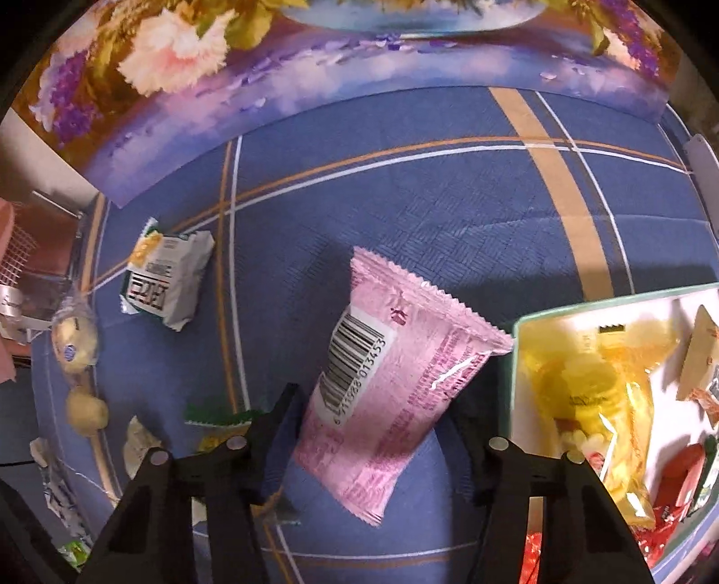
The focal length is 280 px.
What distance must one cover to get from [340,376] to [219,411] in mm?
98

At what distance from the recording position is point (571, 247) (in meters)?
0.118

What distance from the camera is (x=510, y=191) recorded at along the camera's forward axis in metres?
0.127

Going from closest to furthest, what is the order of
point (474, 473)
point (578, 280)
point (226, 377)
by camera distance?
1. point (474, 473)
2. point (578, 280)
3. point (226, 377)

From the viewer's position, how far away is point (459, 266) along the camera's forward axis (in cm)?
12.8

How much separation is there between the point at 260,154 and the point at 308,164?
0.042 m

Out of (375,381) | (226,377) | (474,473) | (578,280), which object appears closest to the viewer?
(474,473)

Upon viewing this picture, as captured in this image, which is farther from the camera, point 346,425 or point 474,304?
point 474,304

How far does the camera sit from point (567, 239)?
0.119 metres

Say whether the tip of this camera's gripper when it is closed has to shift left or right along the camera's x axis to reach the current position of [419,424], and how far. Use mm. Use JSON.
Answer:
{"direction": "right", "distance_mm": 18}

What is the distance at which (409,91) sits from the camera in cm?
14.6

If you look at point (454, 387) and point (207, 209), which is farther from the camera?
point (207, 209)

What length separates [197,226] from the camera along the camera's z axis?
0.521ft

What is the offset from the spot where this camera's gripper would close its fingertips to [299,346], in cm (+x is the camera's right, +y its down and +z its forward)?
(-3.4, -2.1, 0.7)

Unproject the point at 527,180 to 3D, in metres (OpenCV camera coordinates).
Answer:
(0.095, -0.079, 0.126)

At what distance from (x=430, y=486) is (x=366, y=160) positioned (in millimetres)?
182

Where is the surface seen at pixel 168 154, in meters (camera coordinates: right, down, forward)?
(-0.161, -0.133, 0.155)

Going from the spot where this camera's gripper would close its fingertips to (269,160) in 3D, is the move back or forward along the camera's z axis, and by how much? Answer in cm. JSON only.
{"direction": "forward", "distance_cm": 2.6}

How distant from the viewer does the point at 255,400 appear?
0.137 metres

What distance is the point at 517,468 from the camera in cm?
6.1

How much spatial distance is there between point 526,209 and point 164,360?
9.65 inches

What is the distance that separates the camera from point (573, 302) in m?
0.115

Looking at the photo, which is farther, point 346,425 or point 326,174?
point 326,174

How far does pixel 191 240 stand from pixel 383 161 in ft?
0.395

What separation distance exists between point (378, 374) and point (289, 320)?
0.226ft

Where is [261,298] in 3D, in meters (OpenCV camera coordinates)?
(-0.055, -0.009, 0.143)

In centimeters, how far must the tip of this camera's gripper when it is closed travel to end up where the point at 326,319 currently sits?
4.0
